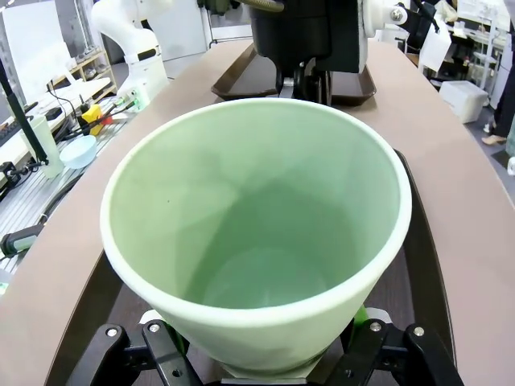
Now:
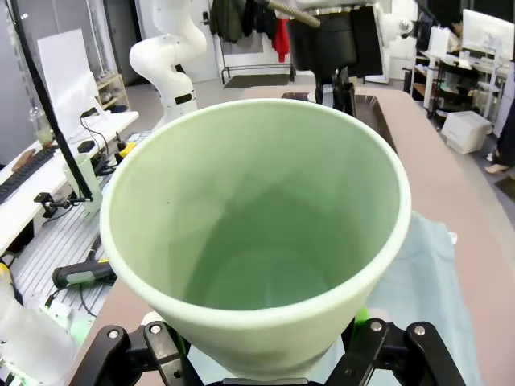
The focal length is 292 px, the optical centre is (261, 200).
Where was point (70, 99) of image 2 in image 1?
[38, 68]
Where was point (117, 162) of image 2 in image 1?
[79, 126]
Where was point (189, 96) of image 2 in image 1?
[153, 51]
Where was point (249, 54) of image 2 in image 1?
[238, 26]
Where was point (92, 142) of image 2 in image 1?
[59, 109]
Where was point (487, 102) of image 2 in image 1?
[483, 74]
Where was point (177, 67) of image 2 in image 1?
[143, 23]
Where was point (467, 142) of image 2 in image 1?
[463, 112]
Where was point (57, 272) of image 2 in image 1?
[5, 238]
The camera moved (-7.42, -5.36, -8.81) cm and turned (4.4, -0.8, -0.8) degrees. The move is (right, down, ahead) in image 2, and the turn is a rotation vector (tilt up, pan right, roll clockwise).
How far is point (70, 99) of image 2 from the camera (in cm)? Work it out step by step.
Match in image 1: (38, 68)
Lens distortion: too large to triangulate
Estimated depth ≈ 88.3 cm
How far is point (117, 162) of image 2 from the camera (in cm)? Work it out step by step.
Match in image 1: (79, 126)
Lens distortion: too large to triangulate
Estimated depth ≈ 87.5 cm
